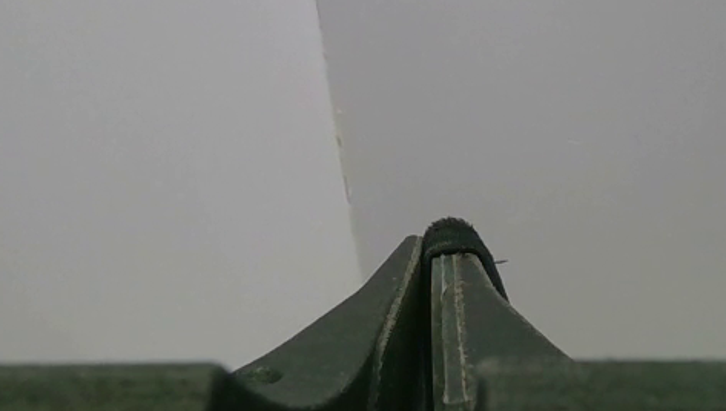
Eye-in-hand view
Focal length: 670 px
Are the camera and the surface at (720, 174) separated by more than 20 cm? yep
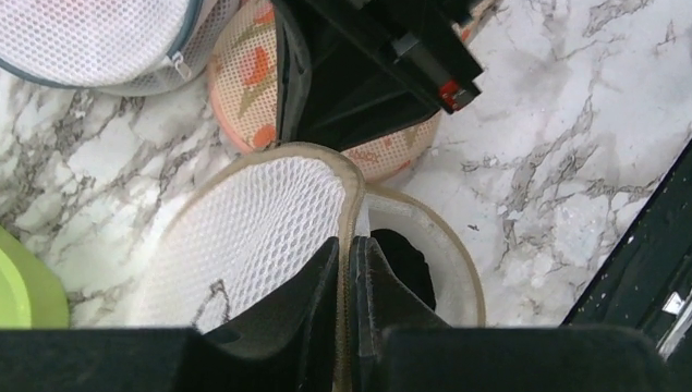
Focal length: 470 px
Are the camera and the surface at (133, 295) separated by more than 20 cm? yep
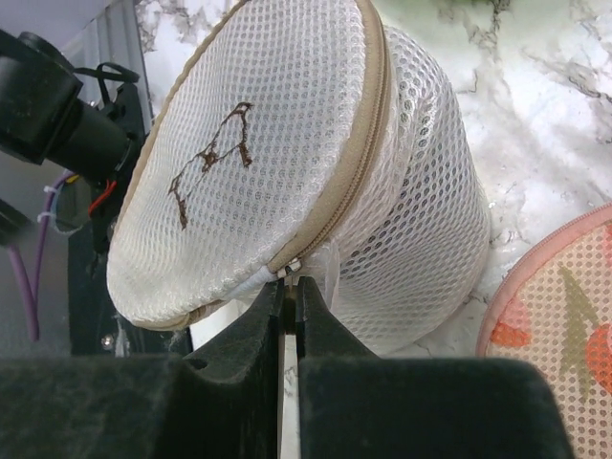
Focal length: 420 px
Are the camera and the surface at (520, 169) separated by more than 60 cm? nope
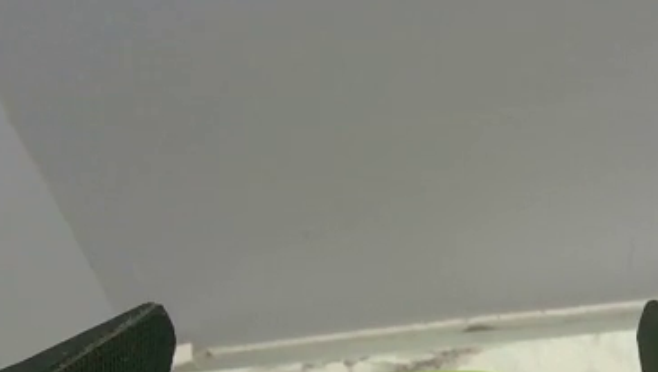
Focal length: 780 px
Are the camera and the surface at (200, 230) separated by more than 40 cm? yep
